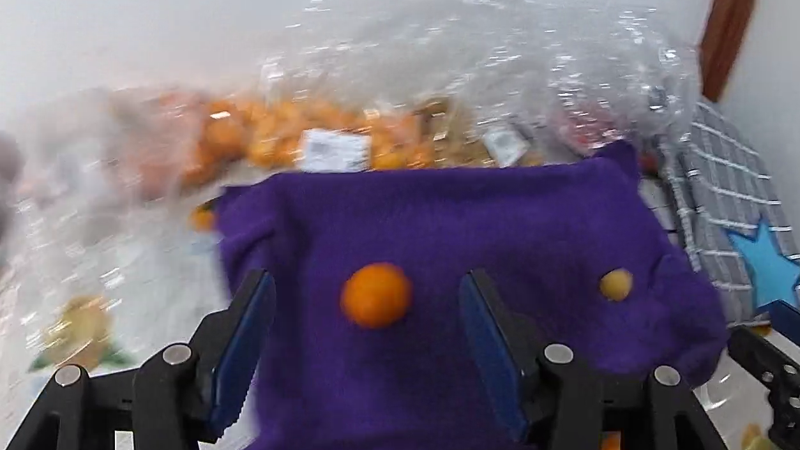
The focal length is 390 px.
Question: Suppose the orange fruit seen at (377, 297) slid a tiny bit right within the picture. Would its on-screen distance from the smaller yellow fruit seen at (617, 284) grow?
Answer: no

Question: If someone said the smaller yellow fruit seen at (617, 284) is to the right of the orange fruit seen at (377, 297) in this photo, would they be wrong?
Answer: no

